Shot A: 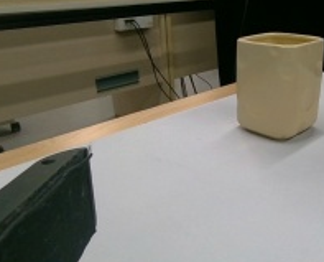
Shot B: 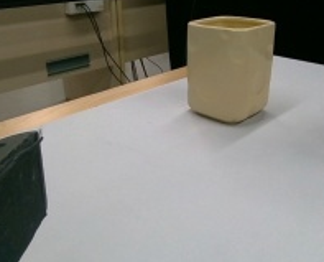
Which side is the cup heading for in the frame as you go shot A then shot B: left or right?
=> left
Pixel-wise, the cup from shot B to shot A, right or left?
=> right
